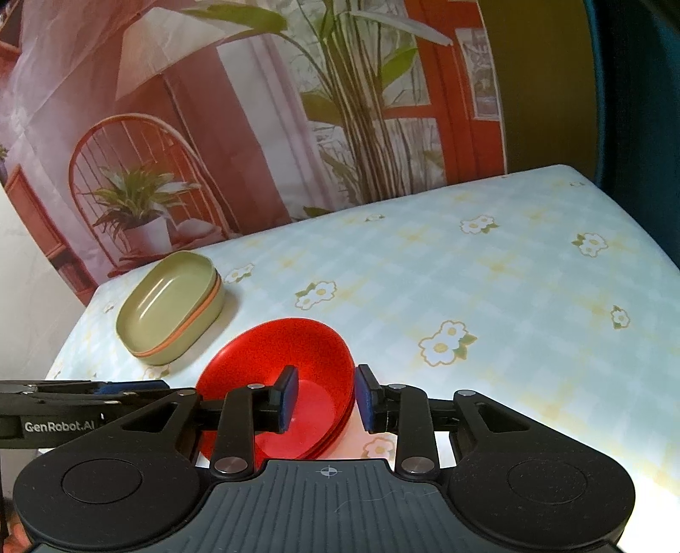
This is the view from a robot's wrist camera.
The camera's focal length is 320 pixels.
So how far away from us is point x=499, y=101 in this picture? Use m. around 0.361 m
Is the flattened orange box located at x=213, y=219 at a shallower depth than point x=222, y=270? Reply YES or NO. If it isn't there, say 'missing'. missing
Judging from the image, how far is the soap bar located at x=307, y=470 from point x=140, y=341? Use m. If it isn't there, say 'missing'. missing
